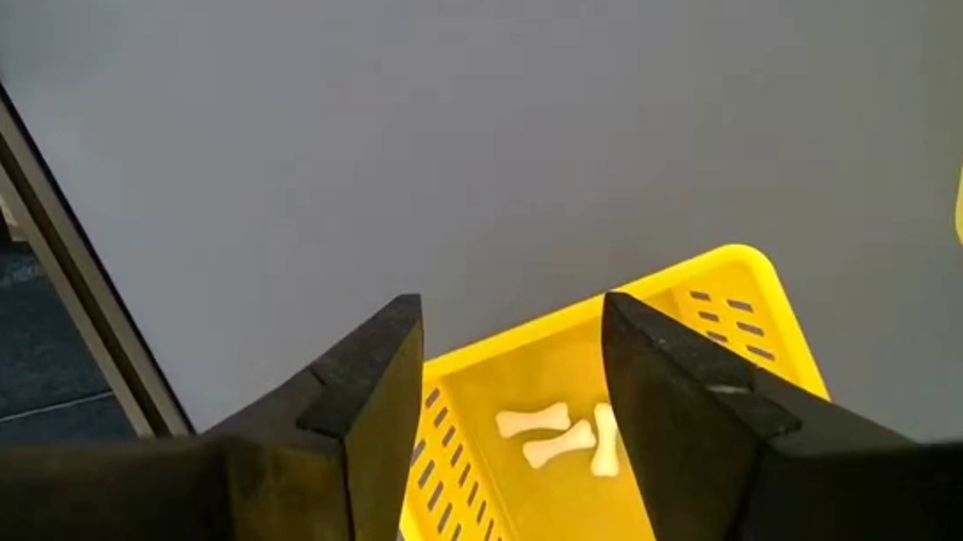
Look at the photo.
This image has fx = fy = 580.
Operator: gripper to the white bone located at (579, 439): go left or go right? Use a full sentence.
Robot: Relative to the end effector, the white bone located at (579, 439) falls on the right.
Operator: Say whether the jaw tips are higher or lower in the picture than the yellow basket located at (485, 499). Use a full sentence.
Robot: The jaw tips are higher in the picture.
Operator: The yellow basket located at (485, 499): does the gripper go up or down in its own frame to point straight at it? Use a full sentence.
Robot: In the tool frame, the vertical direction toward the yellow basket located at (485, 499) is down.
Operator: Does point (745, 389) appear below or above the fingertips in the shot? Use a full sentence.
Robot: Point (745, 389) appears below the fingertips in the shot.
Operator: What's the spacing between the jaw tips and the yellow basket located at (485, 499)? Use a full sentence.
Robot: Distance from the claw tips to the yellow basket is estimated at 121 mm.
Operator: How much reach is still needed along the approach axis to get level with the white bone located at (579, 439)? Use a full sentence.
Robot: The forward offset of the white bone located at (579, 439) from the gripper's fingertips along the tool axis is 66 mm.
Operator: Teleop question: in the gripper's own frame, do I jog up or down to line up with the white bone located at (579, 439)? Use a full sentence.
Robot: To aim directly at the white bone located at (579, 439), the end effector must shift, in its own frame, down.
